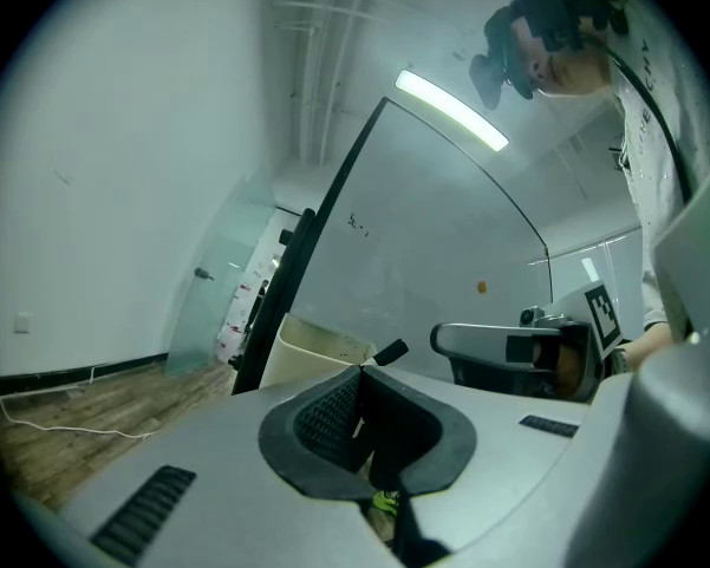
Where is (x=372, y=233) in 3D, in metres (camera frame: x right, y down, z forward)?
(0.034, -0.098, 0.332)

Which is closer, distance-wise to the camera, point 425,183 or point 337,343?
point 337,343

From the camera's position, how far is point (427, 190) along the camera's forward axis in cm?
41.6

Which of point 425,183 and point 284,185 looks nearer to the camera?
point 425,183

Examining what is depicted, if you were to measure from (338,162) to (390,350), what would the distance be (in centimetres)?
322.4

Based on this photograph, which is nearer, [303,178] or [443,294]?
[443,294]

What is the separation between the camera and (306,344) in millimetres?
211

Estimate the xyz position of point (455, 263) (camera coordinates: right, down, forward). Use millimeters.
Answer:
(251, -50, 409)

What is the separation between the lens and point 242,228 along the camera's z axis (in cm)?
194.0

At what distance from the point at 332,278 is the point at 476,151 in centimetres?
279.4

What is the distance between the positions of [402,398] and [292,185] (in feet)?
10.158

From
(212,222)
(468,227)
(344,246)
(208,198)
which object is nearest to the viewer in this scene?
(344,246)

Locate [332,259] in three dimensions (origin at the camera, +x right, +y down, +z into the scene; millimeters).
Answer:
(-38, -42, 297)

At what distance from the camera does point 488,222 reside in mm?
519

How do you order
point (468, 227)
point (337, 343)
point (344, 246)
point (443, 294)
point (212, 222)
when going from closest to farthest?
1. point (337, 343)
2. point (344, 246)
3. point (443, 294)
4. point (468, 227)
5. point (212, 222)

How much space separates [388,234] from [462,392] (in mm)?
314

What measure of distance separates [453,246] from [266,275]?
2668 millimetres

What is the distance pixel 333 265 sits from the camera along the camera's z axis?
296mm

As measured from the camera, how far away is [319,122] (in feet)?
6.373

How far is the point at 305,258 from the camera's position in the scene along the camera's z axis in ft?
0.914

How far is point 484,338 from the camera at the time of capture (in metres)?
0.111

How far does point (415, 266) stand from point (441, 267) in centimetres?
8.0

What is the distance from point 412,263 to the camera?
1.169ft
